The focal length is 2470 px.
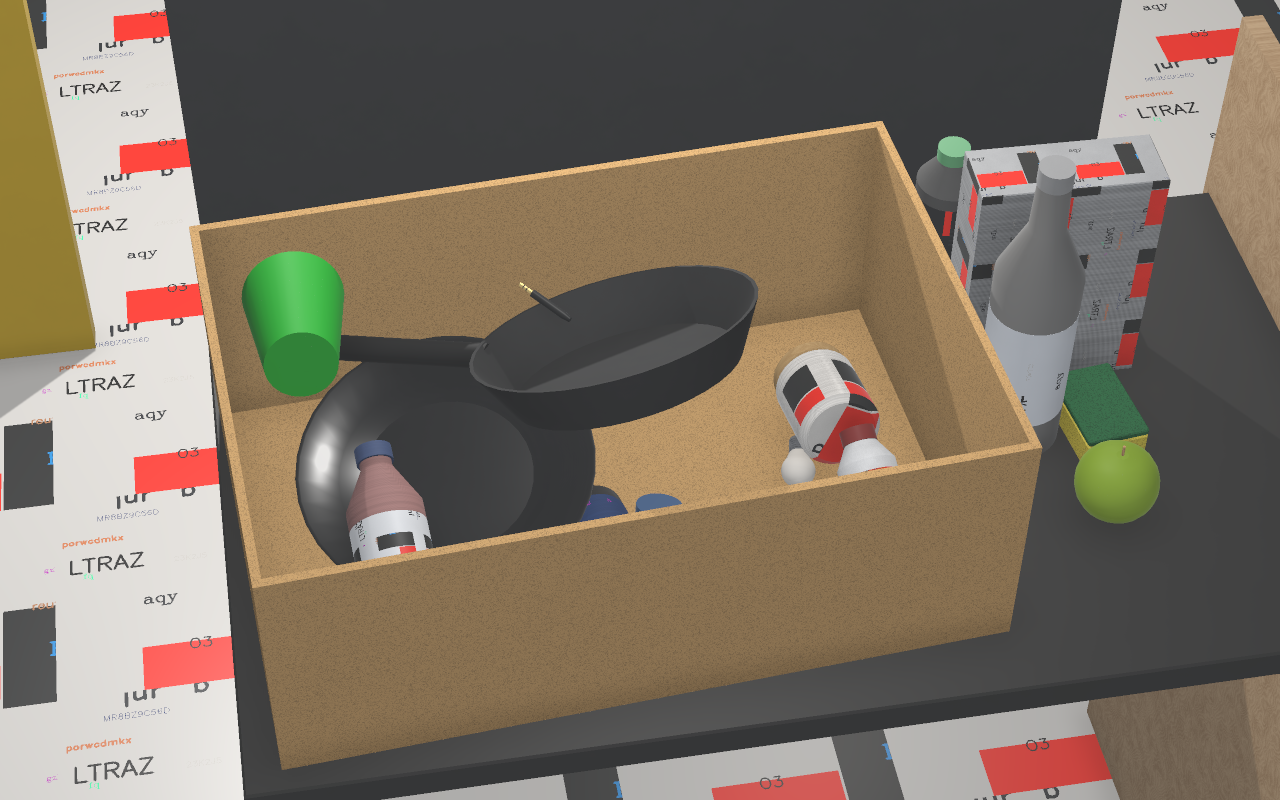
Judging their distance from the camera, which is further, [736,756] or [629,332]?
[736,756]

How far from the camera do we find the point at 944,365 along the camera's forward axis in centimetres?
206.1

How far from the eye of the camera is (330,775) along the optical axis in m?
1.927

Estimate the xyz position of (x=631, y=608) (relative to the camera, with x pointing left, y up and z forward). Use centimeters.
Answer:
(0.7, -16.0, 189.3)

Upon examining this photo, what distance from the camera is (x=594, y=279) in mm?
2187

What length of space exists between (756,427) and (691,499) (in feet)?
0.342

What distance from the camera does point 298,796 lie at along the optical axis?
6.309 ft

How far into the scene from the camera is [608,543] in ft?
6.012

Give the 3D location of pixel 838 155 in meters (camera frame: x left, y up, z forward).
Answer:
(-0.173, 0.213, 2.153)

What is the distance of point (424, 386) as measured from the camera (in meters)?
2.074

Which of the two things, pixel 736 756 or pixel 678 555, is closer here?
pixel 678 555

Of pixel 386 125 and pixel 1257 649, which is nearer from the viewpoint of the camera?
pixel 1257 649

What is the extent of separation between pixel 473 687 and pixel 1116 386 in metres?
0.654

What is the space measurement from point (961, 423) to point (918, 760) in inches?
40.48

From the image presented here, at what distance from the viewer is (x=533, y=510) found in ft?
6.613

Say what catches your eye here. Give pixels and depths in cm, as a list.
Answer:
- plug [547, 303]: 207.2 cm
- bulb [797, 464]: 211.9 cm

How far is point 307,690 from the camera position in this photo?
73.57 inches

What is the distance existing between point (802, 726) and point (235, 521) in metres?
0.518
